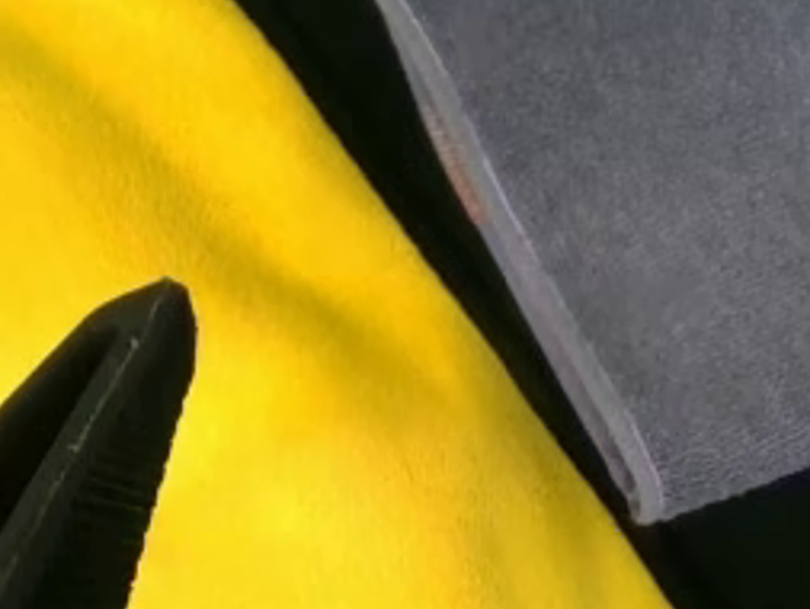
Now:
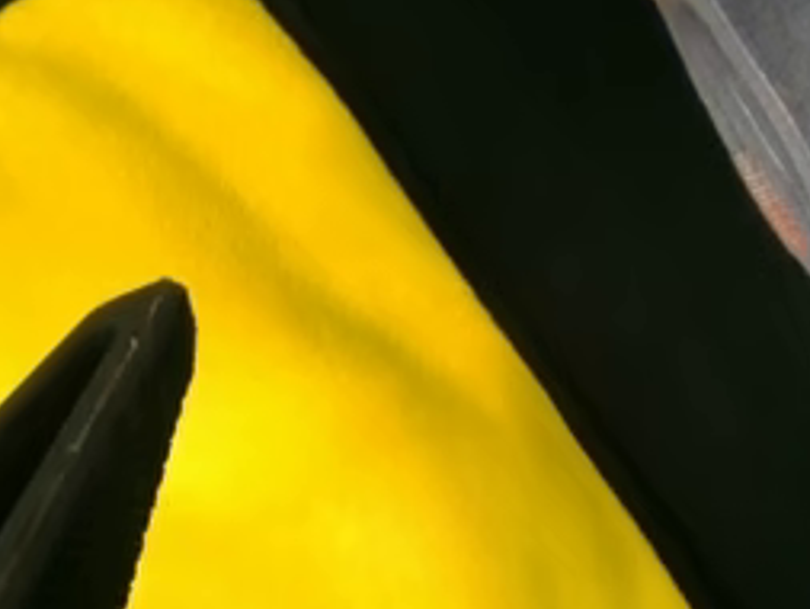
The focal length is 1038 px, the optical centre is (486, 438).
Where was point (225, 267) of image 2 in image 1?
[148, 230]
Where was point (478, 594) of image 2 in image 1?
[430, 577]
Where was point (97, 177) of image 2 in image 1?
[6, 135]
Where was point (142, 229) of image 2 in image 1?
[56, 191]
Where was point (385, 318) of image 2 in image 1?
[323, 282]
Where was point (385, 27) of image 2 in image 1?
out of view
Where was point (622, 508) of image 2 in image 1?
[583, 482]
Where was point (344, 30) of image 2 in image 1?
out of view
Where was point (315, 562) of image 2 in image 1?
[255, 546]
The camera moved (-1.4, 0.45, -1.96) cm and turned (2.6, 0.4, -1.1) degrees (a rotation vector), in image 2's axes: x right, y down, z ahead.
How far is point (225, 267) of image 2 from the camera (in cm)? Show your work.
Match in image 1: (148, 230)
Lens distortion: small
Without the rotation = (148, 230) rotated by (-2.6, -0.4, 1.1) degrees = (146, 272)
Parallax in x = 146 - 225 = -79 px
Pixels from centre = 146 - 486 = -340 px
Depth = (focal length * move right - pixels from centre * move ahead) / parallax = (1038 * (-1.4) - (-340) * (-1.96)) / (-79) = (-1453.2 - 666.4) / (-79) = -2119.6 / (-79) = 26.8 cm
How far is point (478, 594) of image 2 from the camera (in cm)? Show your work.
Match in image 1: (430, 577)
Lens distortion: small
Without the rotation = (430, 577) rotated by (-2.6, -0.4, 1.1) degrees = (419, 624)
Parallax in x = 419 - 478 = -59 px
Pixels from centre = 419 - 486 = -67 px
Depth = (focal length * move right - pixels from centre * move ahead) / parallax = (1038 * (-1.4) - (-67) * (-1.96)) / (-59) = (-1453.2 - 131.32) / (-59) = -1584.52 / (-59) = 26.9 cm
